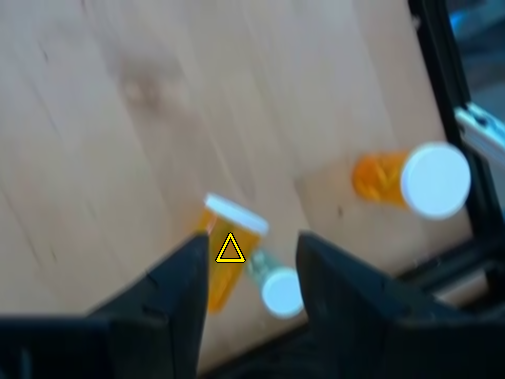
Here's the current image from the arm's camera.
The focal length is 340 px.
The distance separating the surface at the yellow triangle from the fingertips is 4 inches.
